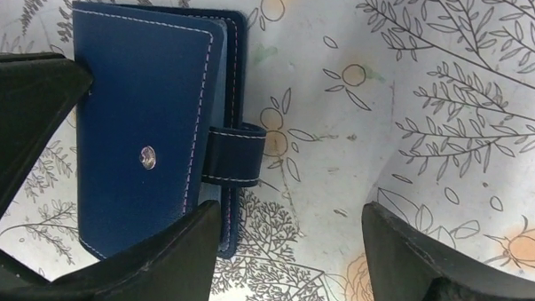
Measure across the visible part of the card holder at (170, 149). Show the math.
Physical span ~ 7.8 cm
Opposite edges: (77, 131), (258, 127)
Span in the image = sqrt((258 - 77)**2 + (131 - 127)**2) = 181 px
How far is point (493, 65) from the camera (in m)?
0.127
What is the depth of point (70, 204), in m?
0.197
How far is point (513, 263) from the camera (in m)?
0.142
